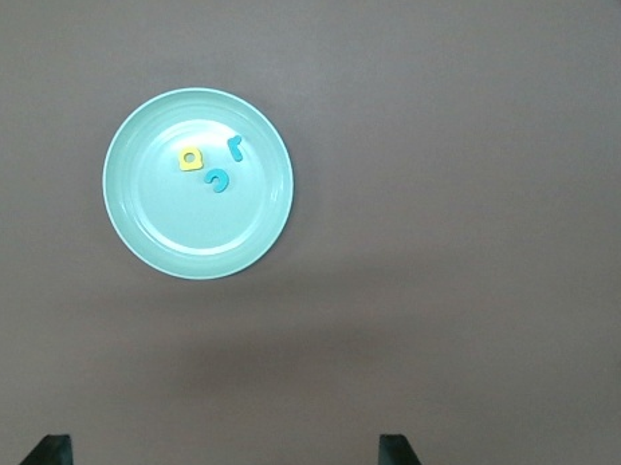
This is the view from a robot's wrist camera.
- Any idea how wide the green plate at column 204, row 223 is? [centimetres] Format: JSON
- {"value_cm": 19.6}
